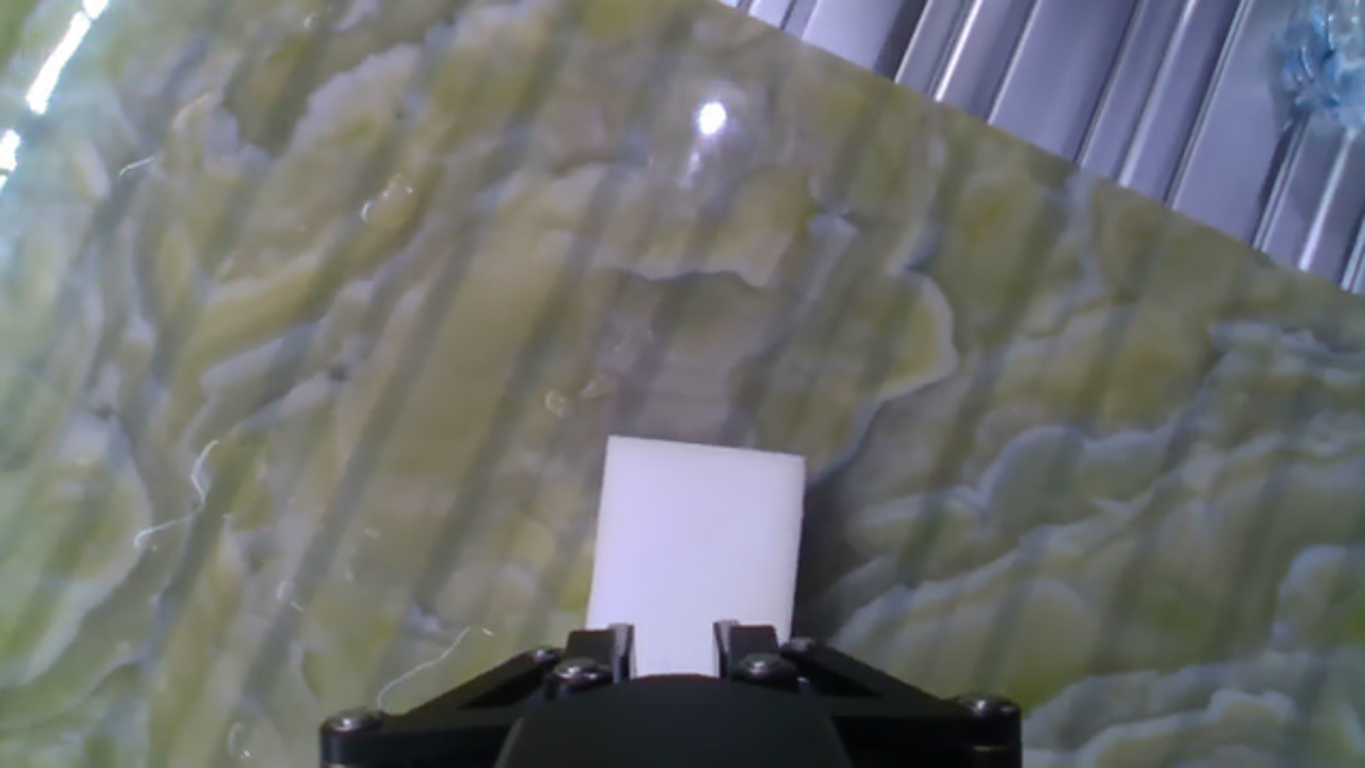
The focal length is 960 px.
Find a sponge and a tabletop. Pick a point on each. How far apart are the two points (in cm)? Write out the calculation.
Sponge: at (698, 549), depth ~ 32.5 cm
Tabletop: at (320, 365), depth ~ 35.1 cm
Difference across the image ~ 15.0 cm
Depth difference = 35.1 - 32.5 = 2.6 cm
Straight-line distance = sqrt(difference across the image**2 + depth difference**2) = sqrt(15.0**2 + 2.6**2) = 15.2 cm
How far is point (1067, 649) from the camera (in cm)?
36.0
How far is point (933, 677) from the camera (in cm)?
35.6
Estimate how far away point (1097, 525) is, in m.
0.365
